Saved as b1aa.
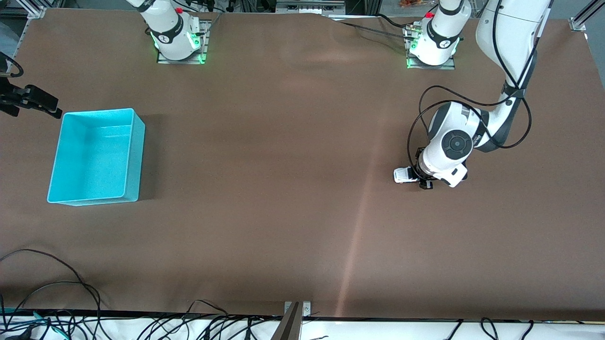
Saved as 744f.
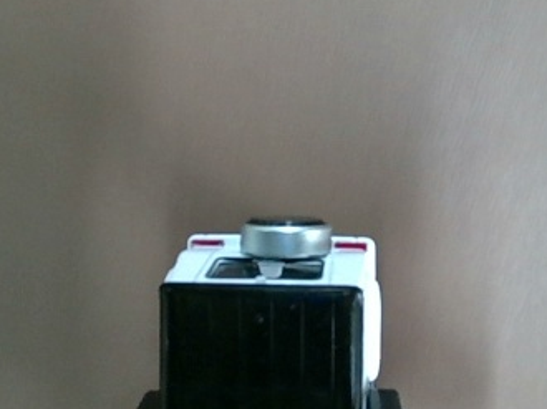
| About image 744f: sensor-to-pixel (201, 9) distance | 18.4 cm |
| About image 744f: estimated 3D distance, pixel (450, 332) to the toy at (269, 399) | 6.6 cm |
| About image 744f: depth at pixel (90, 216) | 19.3 cm |
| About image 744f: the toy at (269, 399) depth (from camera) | 13.4 cm |
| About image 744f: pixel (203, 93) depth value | 18.5 cm |
